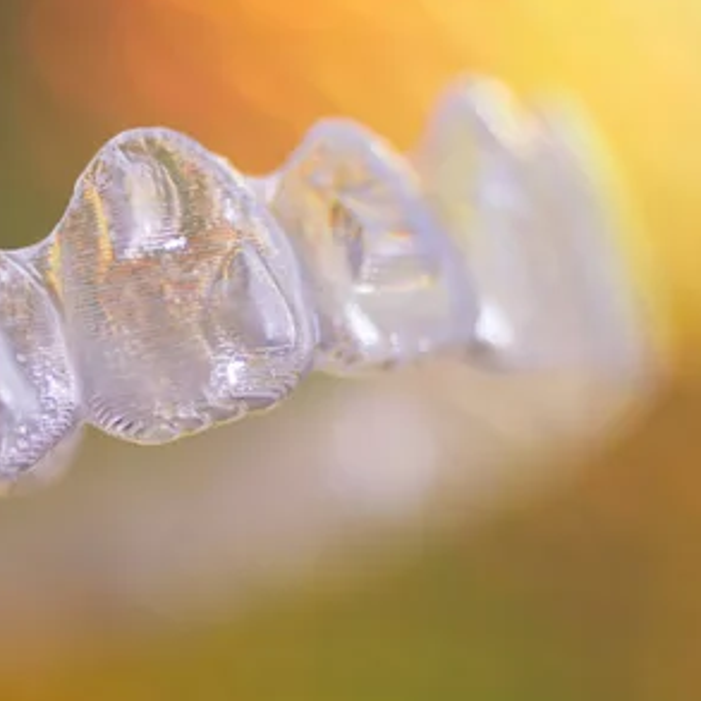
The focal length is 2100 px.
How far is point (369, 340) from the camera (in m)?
0.07
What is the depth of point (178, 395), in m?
0.07
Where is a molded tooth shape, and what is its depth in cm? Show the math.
Position in the image: (175, 290)
Opposite edges: (127, 132), (216, 422)
Size in pixels = √((216 − 127)² + (422 − 132)²) = 303 px
Real size ≈ 1.0 cm
Depth = focal length × real size ÷ size in pixels = 2100 × 1.0 ÷ 303 = 6.9 cm
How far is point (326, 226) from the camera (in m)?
0.08
